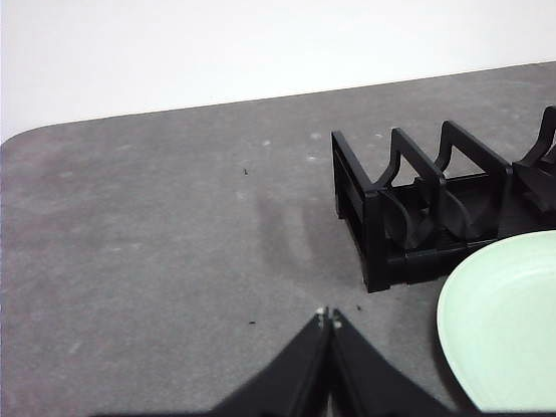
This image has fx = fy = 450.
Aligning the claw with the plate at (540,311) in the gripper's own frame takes 13.7 cm to the right and 8.2 cm down.
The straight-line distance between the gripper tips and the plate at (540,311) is 22.4 cm.
